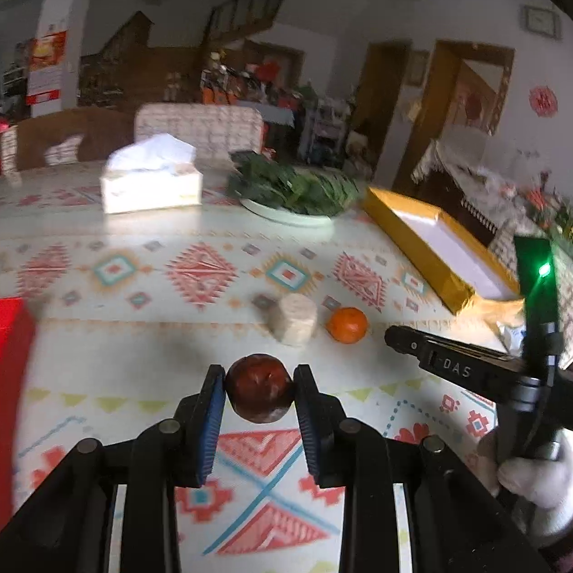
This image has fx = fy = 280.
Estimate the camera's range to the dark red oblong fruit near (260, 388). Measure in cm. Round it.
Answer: Close to 11 cm.
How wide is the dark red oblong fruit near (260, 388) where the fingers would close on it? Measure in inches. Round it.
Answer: 1 in
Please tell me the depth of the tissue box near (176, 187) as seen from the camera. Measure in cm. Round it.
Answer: The camera is 35 cm from the tissue box near (176, 187).
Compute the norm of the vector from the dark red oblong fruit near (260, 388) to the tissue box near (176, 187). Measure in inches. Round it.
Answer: About 13 in.
